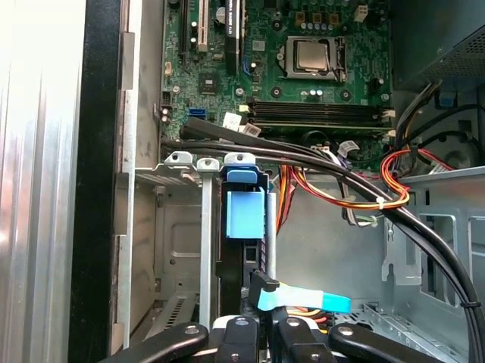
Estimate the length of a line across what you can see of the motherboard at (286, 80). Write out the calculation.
Real size ≈ 25.0 cm
Edges: (162, 80), (389, 80)
Apparent size = 389 - 162 = 227 px
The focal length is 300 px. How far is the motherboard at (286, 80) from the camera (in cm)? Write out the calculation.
Distance from the camera = focal length × real size / apparent size = 300 × 25.0 / 227 = 33.0 cm
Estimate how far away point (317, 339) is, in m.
0.099
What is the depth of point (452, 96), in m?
0.341
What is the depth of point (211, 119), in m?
0.318
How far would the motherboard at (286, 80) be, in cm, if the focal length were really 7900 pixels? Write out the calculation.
Distance from the camera = focal length × real size / apparent size = 7900 × 25.0 / 227 = 870.0 cm
